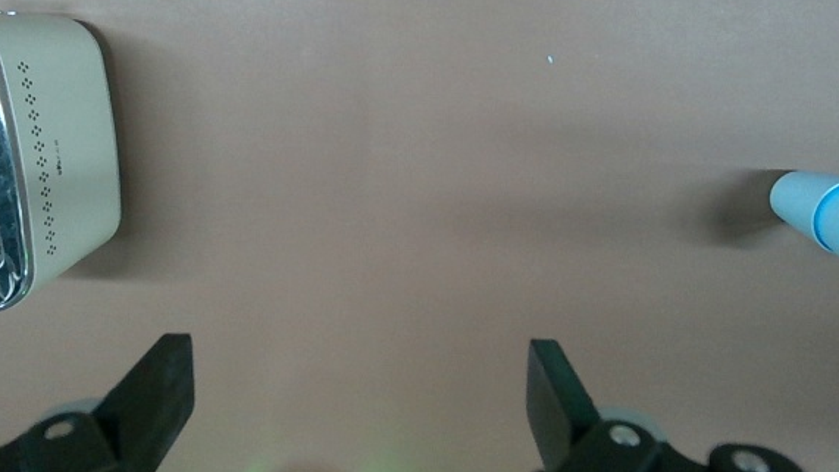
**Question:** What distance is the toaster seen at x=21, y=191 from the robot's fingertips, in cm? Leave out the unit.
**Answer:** 41.6

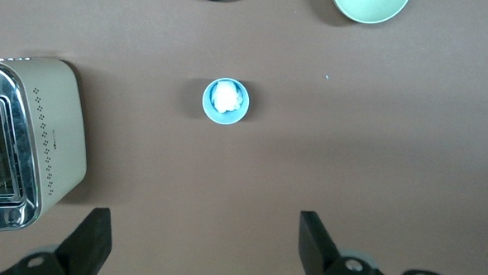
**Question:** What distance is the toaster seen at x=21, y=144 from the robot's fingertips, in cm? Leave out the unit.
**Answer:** 39.6

